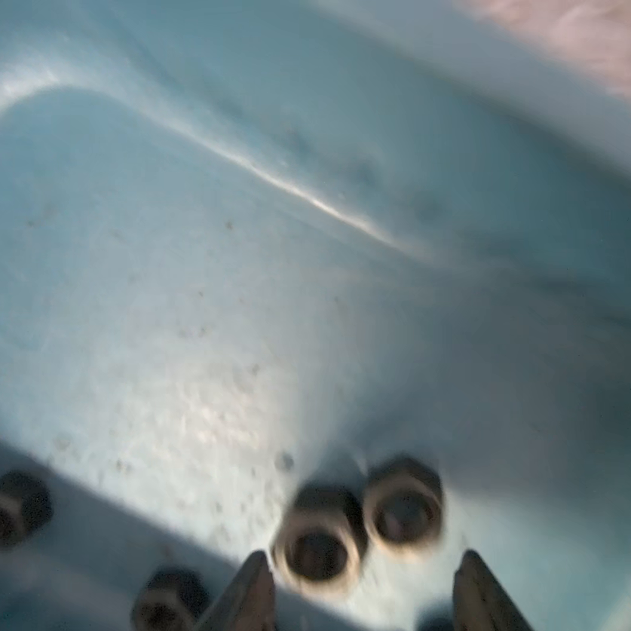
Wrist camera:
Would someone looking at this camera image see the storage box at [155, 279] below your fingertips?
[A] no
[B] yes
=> [A]
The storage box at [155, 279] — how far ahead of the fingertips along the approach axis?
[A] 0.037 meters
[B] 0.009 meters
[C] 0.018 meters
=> [A]
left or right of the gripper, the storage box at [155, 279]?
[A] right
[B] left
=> [B]
